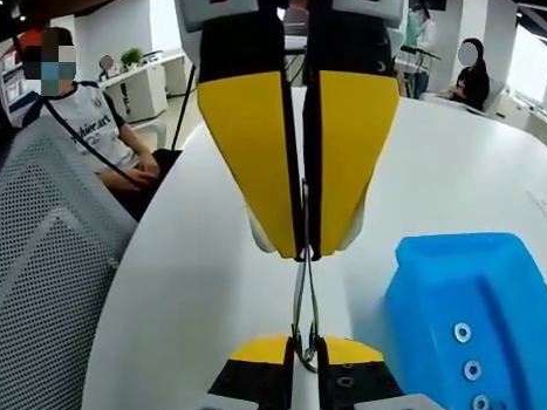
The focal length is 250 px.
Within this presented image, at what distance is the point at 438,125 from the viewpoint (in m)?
0.440

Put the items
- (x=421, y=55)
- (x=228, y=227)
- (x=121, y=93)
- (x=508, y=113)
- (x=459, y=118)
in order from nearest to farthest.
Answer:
(x=228, y=227), (x=459, y=118), (x=421, y=55), (x=508, y=113), (x=121, y=93)

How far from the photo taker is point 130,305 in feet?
0.531

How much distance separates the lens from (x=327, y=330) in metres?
0.143

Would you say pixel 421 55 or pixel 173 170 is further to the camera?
pixel 421 55

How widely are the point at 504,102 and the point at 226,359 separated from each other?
372.9 centimetres

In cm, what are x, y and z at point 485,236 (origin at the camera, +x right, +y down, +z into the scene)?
(15.1, 1.9, 12.9)

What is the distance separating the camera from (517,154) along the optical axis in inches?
14.68

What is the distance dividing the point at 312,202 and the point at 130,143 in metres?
0.896

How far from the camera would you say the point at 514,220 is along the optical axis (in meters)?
0.206

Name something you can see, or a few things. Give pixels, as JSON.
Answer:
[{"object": "container", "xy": [519, 292]}]

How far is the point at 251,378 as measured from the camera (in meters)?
0.067

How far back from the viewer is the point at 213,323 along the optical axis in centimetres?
15.2

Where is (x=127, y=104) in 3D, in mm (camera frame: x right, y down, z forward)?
(-2040, -1382, 2763)

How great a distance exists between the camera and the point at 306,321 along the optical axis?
5.90 inches

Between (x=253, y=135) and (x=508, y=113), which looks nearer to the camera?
(x=253, y=135)

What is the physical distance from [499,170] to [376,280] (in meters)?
0.370

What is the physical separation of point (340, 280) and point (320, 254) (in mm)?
124
